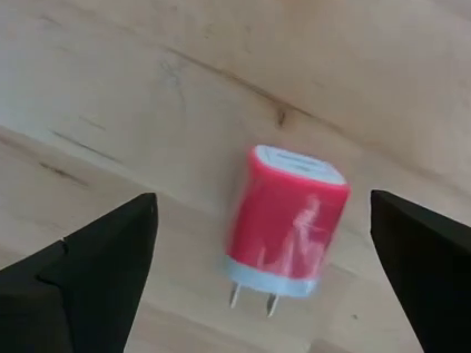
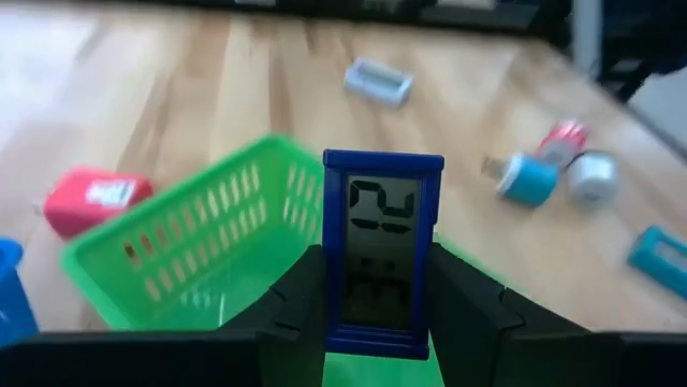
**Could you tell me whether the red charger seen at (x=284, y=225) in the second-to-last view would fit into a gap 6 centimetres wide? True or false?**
true

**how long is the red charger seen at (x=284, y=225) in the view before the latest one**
4 centimetres

